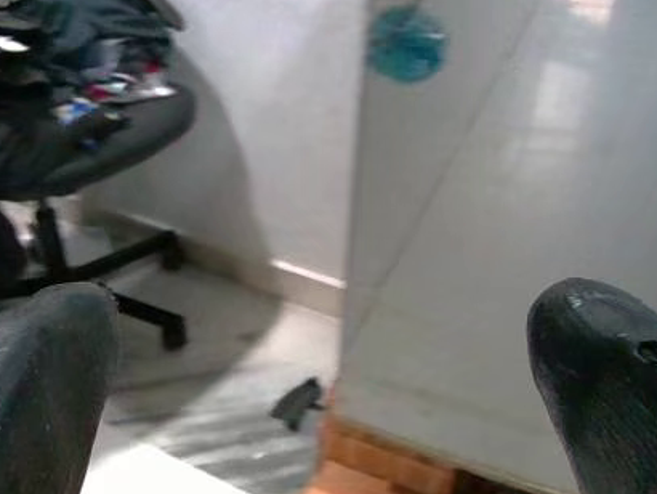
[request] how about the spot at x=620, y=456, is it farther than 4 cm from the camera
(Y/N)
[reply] Y
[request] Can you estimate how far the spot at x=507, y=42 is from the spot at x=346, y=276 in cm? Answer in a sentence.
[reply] Taking depth into account, the spot at x=346, y=276 and the spot at x=507, y=42 are 30.3 cm apart.
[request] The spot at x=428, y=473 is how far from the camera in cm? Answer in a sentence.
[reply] In this image, the depth of the spot at x=428, y=473 is roughly 90.8 cm.
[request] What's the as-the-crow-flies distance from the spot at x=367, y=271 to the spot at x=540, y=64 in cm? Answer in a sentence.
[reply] The spot at x=367, y=271 and the spot at x=540, y=64 sit about 28.0 cm from each other.
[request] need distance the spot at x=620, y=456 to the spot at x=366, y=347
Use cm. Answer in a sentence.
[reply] The Euclidean distance from the spot at x=620, y=456 to the spot at x=366, y=347 measures 70.6 cm.
